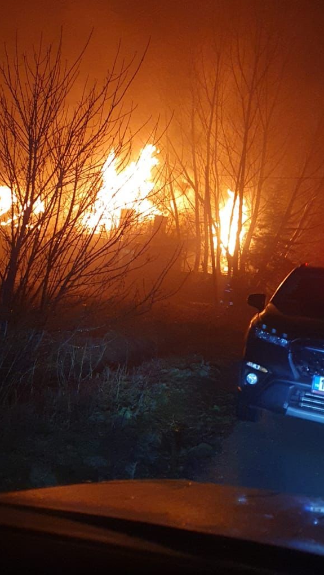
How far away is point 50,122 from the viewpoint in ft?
20.2

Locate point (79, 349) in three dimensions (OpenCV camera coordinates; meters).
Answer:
(-1.06, 0.79, 8.54)

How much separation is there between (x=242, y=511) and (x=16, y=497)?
1.24 meters

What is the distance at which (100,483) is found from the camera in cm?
435

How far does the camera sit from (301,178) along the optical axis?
17513mm

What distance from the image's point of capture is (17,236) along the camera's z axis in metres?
6.29

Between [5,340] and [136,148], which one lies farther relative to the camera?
[136,148]

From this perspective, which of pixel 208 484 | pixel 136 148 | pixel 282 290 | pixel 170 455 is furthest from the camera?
pixel 136 148

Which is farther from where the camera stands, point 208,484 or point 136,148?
point 136,148

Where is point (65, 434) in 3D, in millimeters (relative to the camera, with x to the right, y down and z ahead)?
(-874, 1317, 6051)

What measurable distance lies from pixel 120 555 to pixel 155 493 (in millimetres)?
1368

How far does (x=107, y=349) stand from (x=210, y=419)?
3077mm

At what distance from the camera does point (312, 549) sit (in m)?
3.07

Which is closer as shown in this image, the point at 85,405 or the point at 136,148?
the point at 85,405

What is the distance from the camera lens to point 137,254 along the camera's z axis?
21.7ft

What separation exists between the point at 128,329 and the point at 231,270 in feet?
24.9

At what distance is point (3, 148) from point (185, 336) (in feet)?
21.5

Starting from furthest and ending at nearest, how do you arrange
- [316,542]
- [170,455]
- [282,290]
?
[282,290] > [170,455] > [316,542]

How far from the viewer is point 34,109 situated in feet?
20.0

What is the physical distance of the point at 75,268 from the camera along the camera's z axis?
636 cm

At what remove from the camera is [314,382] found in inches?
240

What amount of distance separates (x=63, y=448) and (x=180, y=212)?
47.3 feet

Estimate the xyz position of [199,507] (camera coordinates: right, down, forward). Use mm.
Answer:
(205, 1211, 3799)
